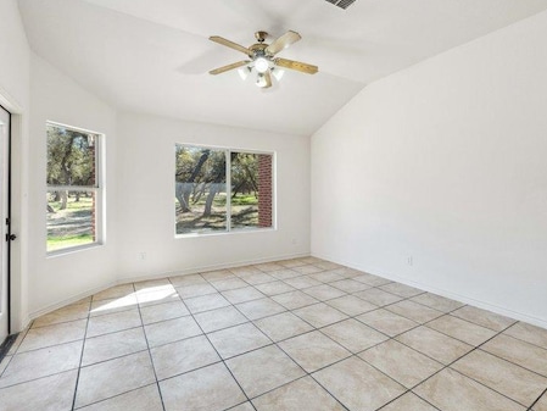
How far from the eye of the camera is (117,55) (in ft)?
10.8

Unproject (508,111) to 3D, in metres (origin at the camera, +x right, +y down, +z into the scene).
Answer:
(2.59, -1.04, 3.12)

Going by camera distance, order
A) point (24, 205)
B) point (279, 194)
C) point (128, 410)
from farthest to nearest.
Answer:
1. point (279, 194)
2. point (24, 205)
3. point (128, 410)

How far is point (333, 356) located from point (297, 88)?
3649 mm

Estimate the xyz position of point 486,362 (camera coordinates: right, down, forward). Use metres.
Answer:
(1.74, 1.27, 2.43)

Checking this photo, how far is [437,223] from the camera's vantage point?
388 centimetres

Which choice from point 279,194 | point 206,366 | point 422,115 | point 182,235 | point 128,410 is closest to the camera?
point 128,410

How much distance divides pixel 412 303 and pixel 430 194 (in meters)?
1.45

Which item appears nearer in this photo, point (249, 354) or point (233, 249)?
point (249, 354)

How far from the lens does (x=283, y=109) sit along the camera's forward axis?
4.94m

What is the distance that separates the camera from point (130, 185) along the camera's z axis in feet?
14.5

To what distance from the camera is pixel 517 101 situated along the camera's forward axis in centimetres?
305

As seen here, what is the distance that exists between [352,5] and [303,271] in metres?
3.94

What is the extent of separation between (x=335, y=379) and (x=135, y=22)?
376 cm

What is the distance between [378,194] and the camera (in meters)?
4.68

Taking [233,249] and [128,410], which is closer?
[128,410]

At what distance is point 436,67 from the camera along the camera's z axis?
3.71 m

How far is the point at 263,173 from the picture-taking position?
5.96 meters

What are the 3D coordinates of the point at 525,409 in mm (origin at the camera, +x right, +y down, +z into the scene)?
(1615, 1295, 1926)

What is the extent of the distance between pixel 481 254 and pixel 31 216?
516 cm

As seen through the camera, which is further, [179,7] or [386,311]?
[386,311]

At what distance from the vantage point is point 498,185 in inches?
128

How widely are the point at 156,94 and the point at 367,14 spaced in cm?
292
